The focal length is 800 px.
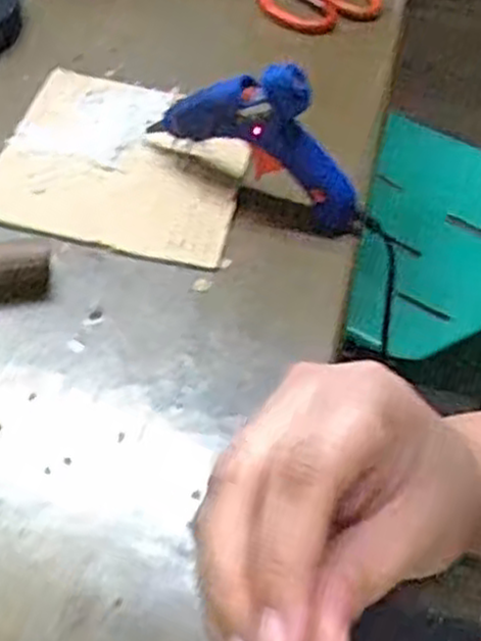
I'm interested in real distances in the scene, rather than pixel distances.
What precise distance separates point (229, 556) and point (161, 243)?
0.287 m

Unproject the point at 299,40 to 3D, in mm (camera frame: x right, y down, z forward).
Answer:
(50, -235, 653)

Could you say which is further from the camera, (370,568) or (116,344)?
(116,344)

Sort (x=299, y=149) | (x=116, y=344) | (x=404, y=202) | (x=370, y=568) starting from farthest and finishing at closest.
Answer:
1. (x=404, y=202)
2. (x=299, y=149)
3. (x=116, y=344)
4. (x=370, y=568)

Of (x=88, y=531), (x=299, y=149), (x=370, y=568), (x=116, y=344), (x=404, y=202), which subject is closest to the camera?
(x=370, y=568)

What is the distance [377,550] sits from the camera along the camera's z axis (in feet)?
0.747

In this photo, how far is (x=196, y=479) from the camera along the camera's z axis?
0.390 meters

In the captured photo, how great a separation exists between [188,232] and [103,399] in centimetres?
12.5

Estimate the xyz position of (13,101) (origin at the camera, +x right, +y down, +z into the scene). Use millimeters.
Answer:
(-155, -149, 520)

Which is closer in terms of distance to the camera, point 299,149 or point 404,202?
point 299,149

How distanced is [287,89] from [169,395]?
185 mm

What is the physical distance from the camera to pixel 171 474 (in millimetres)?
392

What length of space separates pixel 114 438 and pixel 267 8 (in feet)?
1.341

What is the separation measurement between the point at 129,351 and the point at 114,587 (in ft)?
0.404

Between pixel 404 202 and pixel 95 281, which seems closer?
pixel 95 281

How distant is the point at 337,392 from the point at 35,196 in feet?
1.029

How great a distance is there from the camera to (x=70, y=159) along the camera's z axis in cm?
50.1

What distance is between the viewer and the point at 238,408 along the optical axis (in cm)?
42.0

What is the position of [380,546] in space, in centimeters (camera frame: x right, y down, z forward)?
(3.7, 6.0, 22.8)

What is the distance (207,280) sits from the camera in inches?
18.30

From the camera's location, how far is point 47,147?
50.3 centimetres

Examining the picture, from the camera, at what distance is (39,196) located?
1.574ft

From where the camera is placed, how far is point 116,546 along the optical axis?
0.366 meters
